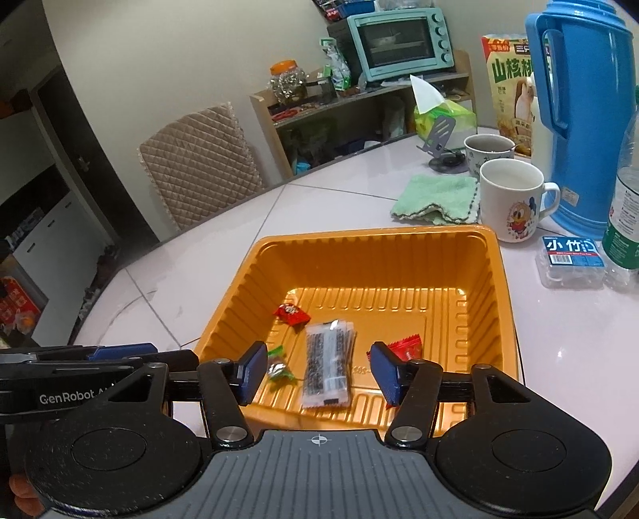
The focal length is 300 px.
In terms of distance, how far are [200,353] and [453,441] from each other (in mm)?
252

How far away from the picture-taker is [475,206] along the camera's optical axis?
14.33 inches

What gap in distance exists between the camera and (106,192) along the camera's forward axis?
7.910ft

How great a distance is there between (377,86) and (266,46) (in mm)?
537

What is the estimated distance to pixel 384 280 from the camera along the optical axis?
32.9 cm

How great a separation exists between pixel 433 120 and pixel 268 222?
383 millimetres

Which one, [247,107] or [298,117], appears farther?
[247,107]

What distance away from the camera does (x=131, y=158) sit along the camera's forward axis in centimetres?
112.9

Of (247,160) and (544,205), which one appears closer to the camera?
(544,205)

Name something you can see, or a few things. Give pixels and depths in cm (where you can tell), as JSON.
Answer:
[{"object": "green-wrapped candy", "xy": [280, 367], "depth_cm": 28.0}, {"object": "small blue-labelled box", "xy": [571, 256], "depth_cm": 24.0}, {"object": "green cloth", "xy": [435, 200], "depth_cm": 38.2}, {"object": "orange tray", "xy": [495, 288], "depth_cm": 21.2}, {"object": "red packet", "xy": [407, 346], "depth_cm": 25.5}, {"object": "blue thermos", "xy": [579, 116]}]

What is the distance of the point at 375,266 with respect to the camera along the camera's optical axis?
1.056ft

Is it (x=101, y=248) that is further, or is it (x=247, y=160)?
(x=101, y=248)

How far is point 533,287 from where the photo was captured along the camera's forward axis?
10.62 inches

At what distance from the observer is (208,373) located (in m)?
0.09

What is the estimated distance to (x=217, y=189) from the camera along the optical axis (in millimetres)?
1136

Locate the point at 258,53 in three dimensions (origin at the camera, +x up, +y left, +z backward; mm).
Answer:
(977, 269, -1020)

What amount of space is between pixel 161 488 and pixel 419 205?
0.41 m

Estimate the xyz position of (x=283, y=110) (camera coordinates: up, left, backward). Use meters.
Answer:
(0.642, 0.141, -1.022)
